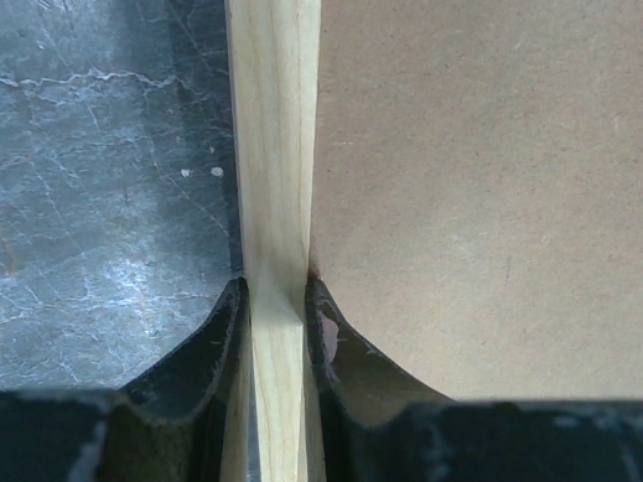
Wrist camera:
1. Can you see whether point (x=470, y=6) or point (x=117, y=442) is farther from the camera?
point (x=470, y=6)
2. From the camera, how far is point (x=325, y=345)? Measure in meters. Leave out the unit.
0.097
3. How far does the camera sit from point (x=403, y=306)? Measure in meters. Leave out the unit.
0.171
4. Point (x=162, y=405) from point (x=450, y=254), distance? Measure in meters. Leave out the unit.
0.108
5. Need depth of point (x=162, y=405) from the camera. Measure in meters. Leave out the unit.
0.068
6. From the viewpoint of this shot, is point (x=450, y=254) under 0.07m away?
Nope.
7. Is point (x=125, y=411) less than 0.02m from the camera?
Nope.
